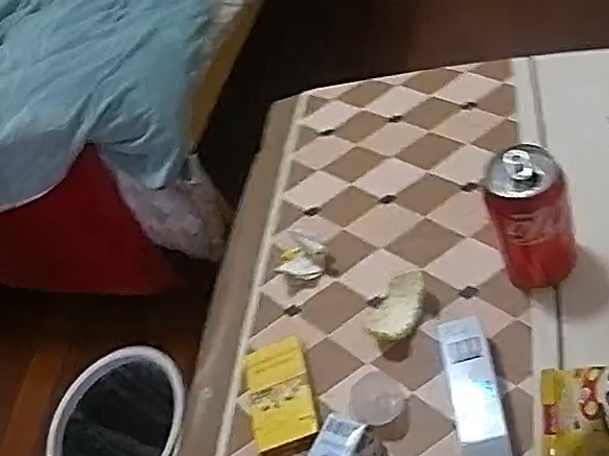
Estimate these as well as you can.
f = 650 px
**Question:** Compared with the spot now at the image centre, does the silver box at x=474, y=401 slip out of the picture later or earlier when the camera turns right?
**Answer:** Later

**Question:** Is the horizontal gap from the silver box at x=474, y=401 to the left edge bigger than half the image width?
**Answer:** Yes

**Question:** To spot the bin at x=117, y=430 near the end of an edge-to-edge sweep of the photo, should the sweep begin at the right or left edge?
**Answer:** Right

